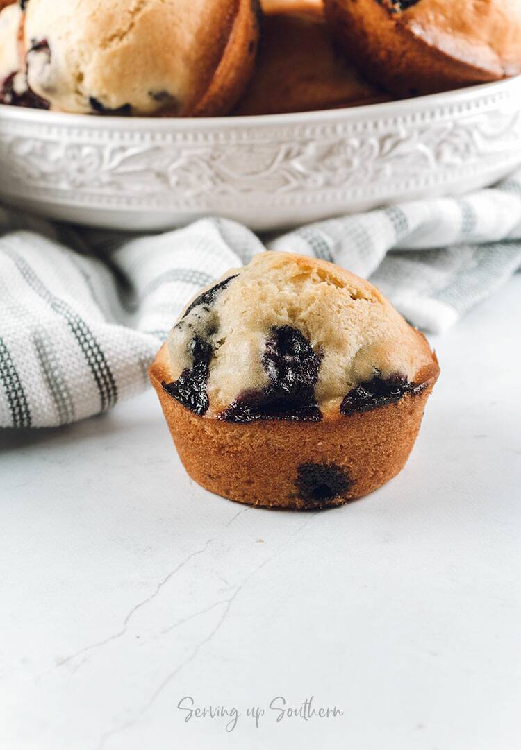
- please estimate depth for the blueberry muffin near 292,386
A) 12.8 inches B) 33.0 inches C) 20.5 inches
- A)
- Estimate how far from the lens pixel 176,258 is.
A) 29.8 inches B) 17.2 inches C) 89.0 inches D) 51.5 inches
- B)
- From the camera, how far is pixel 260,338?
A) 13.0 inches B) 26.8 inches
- A)
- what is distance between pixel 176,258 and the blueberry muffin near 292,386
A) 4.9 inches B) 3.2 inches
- A)
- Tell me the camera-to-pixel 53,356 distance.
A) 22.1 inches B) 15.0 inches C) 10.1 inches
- B)
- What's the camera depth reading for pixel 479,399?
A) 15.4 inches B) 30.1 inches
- A)
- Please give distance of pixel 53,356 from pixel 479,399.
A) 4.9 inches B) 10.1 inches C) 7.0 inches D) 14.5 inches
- A)
